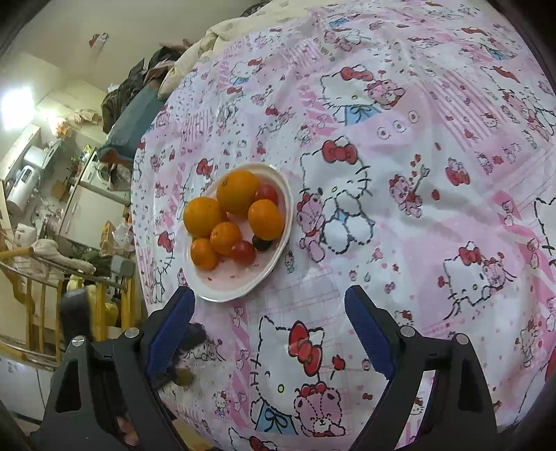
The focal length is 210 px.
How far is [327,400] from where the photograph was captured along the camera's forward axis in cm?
13.6

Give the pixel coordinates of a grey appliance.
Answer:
[21,183]

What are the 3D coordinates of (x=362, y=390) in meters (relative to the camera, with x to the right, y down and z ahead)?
(0.075, 0.129, 0.125)

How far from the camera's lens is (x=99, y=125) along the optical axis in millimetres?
2025

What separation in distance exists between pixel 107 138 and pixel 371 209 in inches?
25.21

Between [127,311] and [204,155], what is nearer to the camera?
[204,155]

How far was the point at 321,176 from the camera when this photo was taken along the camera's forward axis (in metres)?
0.233

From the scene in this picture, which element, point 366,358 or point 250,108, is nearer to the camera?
point 366,358

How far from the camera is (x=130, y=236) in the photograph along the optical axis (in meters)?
1.735

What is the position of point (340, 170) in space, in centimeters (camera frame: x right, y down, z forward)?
(7.8, -6.7, 22.0)

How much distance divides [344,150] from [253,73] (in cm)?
36.7

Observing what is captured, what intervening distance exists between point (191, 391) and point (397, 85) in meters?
0.502

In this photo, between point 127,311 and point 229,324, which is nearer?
point 229,324

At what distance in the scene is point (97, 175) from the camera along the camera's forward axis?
1958 mm

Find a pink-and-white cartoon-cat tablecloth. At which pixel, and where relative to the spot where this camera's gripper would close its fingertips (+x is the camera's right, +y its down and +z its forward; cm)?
(399, 215), offset (12.3, -5.1, 4.9)

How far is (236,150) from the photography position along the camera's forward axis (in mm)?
348

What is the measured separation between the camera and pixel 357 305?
9.5 cm

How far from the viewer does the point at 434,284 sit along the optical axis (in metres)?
0.130

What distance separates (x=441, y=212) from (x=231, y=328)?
0.877ft
